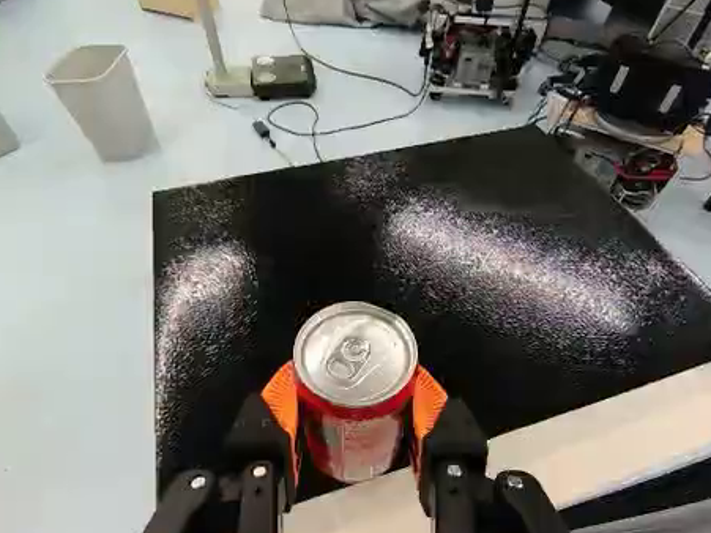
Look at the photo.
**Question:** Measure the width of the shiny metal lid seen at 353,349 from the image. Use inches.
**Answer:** 2.2 inches

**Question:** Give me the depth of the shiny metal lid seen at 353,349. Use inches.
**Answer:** 6.8 inches

